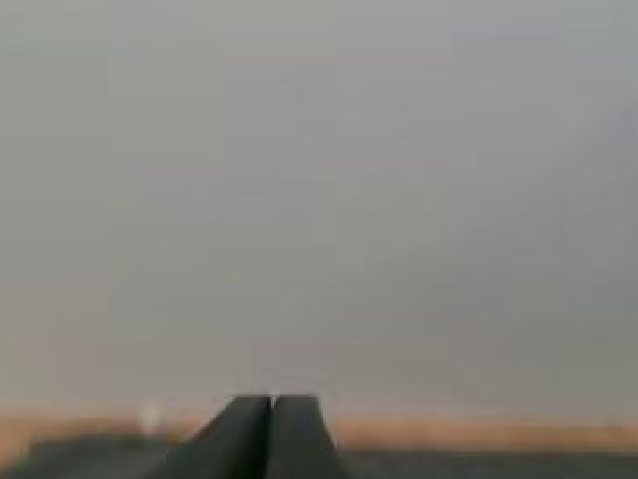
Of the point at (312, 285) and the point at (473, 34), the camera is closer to the point at (473, 34).
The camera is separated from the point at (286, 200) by thirty-seven centimetres.
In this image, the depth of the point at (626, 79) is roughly thirty-four centimetres.
